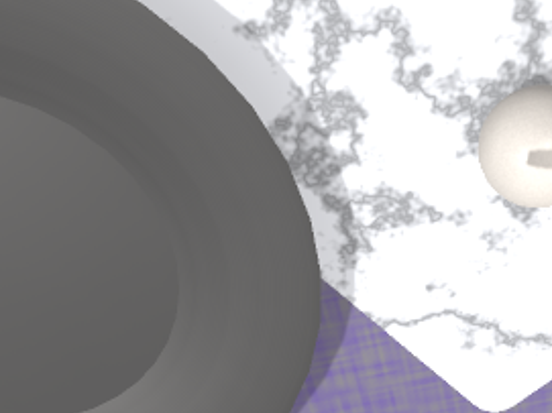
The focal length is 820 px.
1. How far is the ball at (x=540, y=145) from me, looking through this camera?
22.9 centimetres
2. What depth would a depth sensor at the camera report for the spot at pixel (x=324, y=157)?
27.0 centimetres
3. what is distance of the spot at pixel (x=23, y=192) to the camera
27.4 centimetres
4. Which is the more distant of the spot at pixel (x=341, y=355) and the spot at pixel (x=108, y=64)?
The spot at pixel (x=341, y=355)
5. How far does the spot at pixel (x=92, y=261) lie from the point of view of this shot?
28.5 centimetres
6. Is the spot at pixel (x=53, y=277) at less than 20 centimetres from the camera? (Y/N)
N
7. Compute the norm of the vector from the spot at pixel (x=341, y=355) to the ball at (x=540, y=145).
11.7 centimetres
